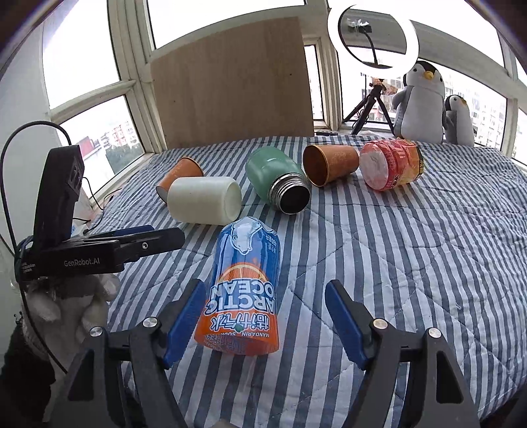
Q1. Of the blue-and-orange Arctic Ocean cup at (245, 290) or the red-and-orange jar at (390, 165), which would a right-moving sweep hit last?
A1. the red-and-orange jar

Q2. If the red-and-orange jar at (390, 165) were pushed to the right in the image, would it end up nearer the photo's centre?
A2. no

